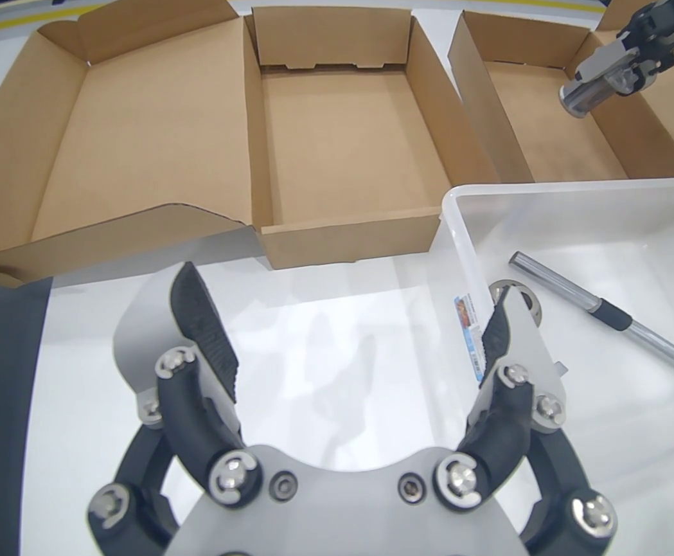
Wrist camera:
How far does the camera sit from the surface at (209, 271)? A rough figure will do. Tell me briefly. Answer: About 11 inches from the camera.
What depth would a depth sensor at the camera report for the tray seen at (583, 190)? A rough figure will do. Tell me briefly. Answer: Maybe 9 inches.
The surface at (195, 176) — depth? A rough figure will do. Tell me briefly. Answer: It's roughly 10 inches from the lens.
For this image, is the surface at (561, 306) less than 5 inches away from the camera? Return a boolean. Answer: False
